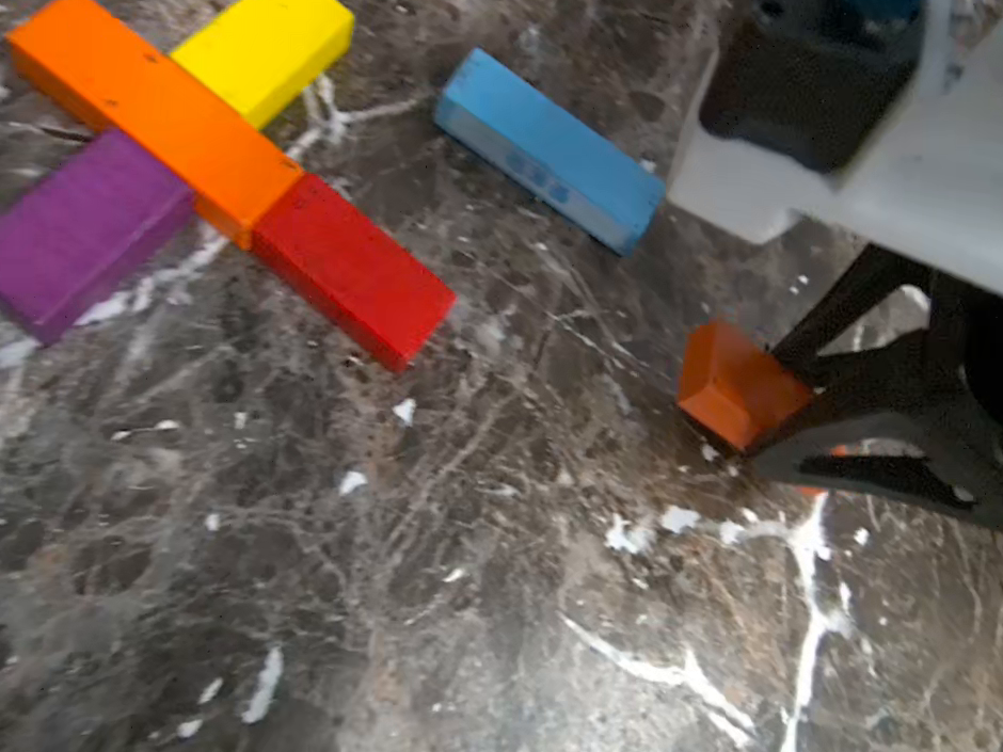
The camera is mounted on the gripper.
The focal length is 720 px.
**Question:** How broad is the red block at (318,242)? (Unit: cm) Digits only.
**Answer:** 3.1

**Question:** Tell me which is bigger: the light blue block at (530,140) or the red block at (318,242).
**Answer:** light blue block

**Question:** What's the straight distance from the red block at (318,242) over to the light blue block at (530,140)? (Unit: cm) Digits only.
**Answer:** 9.1

**Question:** I'm about to grab the light blue block at (530,140). How wide is it? (Unit: cm) Digits only.
**Answer:** 3.1

